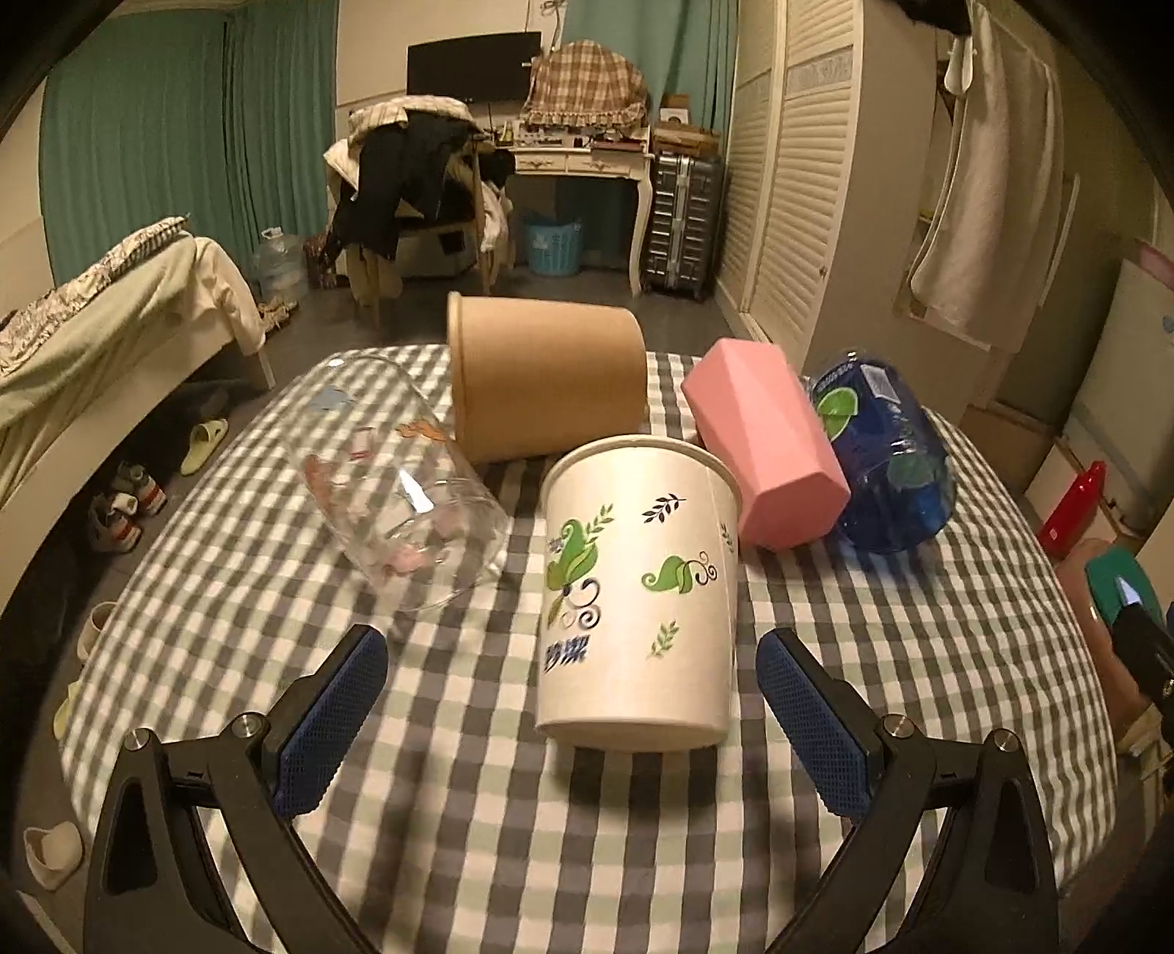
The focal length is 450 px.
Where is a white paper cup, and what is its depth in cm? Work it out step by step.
Location: (642, 514)
Endpoints: (544, 591), (735, 595)
Size in the image = √((735 - 544)² + (595 - 591)²) = 191 px
Physical size ≈ 5.4 cm
Distance = focal length × physical size / size in the image = 450 × 5.4 / 191 = 12.7 cm
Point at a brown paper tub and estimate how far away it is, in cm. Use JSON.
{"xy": [544, 376], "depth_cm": 18.6}
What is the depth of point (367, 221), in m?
1.149
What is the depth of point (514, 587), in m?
0.178
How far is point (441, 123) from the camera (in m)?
0.999
